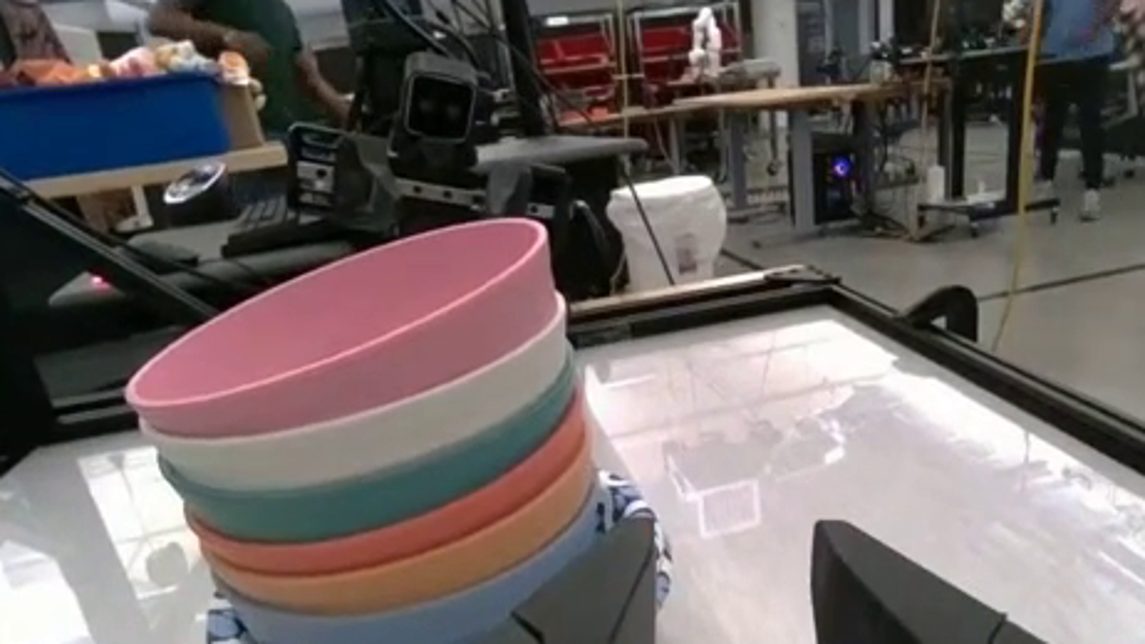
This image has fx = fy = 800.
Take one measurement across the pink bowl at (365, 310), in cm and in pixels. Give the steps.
Actual size ≈ 13.4 cm
Edge pixels: (141, 416), (549, 262)
Size in the image = √((549 − 141)² + (416 − 262)²) = 436 px
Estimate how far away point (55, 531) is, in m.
0.55
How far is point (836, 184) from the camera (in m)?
4.66
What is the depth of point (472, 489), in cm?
25.8
